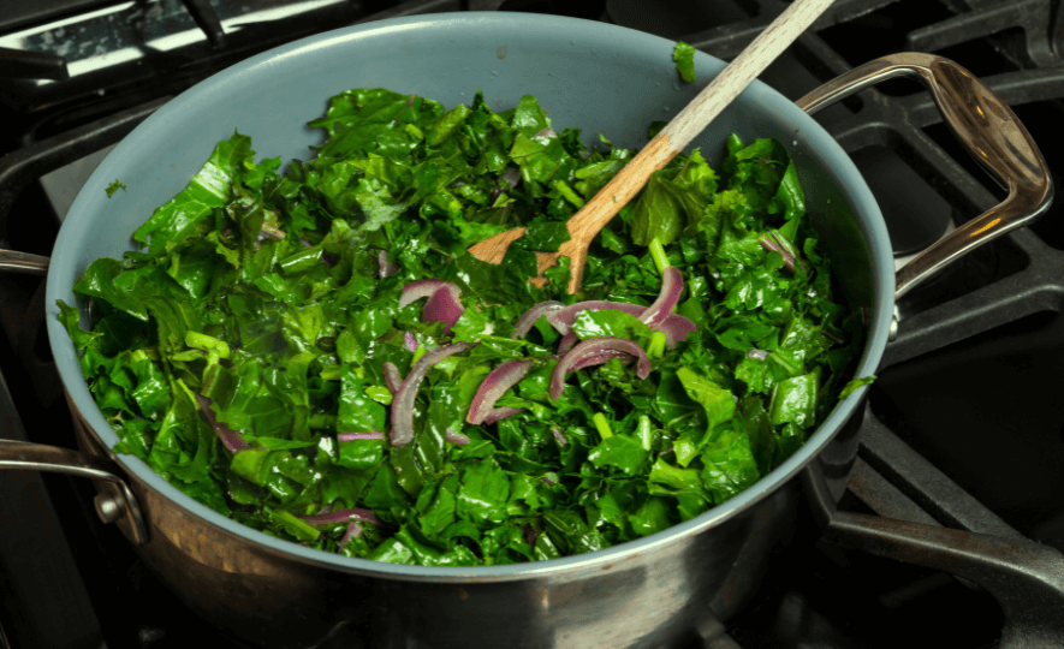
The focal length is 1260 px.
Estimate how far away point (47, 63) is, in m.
0.518
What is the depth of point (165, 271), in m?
0.444
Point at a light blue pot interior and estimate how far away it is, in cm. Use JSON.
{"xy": [450, 73], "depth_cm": 48.6}
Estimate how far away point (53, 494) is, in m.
0.419
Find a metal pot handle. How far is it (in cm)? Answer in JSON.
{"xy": [979, 141], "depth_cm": 41.5}
